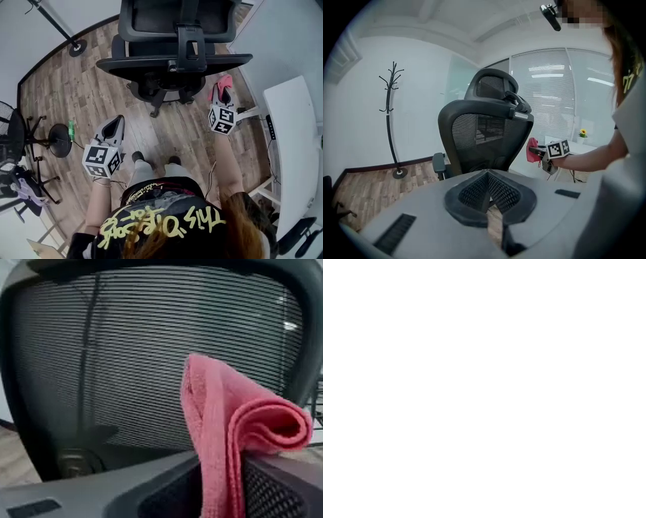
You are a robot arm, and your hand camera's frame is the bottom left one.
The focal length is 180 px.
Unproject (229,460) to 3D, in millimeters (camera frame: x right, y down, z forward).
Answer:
(33, 39, 85)

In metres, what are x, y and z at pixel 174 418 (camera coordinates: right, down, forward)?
(0.014, 0.035, 0.211)

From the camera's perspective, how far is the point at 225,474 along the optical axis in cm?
8.4

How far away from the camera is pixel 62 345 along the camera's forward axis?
0.225m

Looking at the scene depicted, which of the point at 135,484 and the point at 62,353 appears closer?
the point at 135,484

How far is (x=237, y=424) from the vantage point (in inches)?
3.42

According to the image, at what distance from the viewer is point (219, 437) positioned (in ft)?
0.284

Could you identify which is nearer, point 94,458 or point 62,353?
point 62,353

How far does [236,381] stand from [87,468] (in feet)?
1.001

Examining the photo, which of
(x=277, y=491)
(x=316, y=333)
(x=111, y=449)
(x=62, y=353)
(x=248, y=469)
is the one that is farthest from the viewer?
(x=111, y=449)

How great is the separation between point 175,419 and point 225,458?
126 mm

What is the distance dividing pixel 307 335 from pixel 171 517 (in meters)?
0.172

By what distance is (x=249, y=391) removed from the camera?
0.295ft

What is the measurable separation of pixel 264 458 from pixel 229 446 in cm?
2.2

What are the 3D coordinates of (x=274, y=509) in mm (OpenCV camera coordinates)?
(45, 57, 62)

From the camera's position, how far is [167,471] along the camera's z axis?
85 mm

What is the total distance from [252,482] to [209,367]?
0.067 meters

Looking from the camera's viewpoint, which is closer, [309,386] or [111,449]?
[309,386]

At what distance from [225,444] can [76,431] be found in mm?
256

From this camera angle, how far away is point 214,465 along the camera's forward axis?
0.086m

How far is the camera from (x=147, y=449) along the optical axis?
0.246 meters

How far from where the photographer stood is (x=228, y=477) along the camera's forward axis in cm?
8.5

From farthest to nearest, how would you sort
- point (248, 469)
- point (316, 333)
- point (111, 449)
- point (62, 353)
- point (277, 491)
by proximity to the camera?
1. point (111, 449)
2. point (62, 353)
3. point (316, 333)
4. point (248, 469)
5. point (277, 491)
